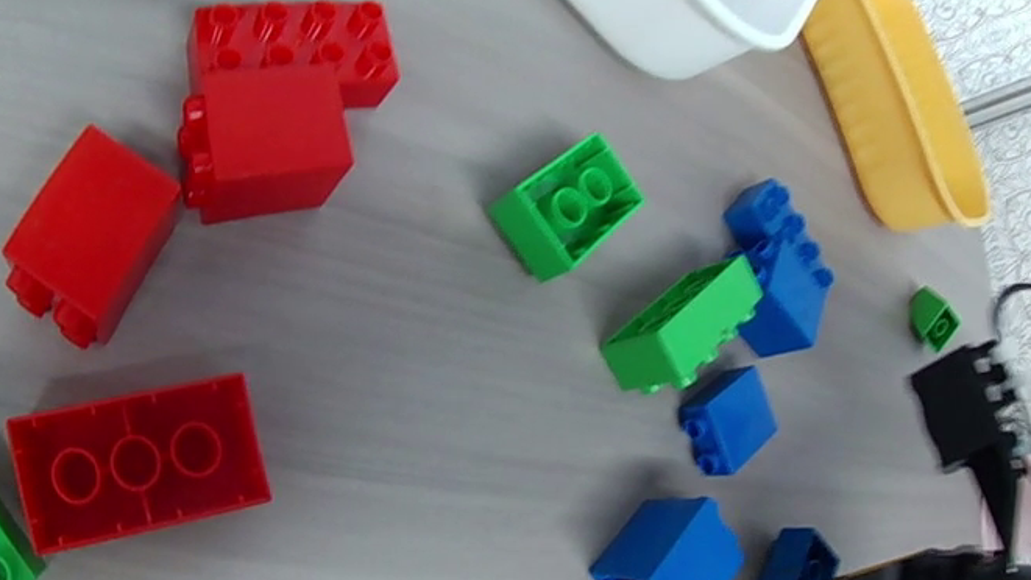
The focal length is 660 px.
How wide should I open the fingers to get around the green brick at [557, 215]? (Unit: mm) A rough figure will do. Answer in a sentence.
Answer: A gripper closing on the green brick at [557, 215] needs an opening of about 32 millimetres.
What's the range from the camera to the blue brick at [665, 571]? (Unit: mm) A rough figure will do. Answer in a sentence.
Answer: Relative to the camera, the blue brick at [665, 571] sits at a depth of 201 millimetres.
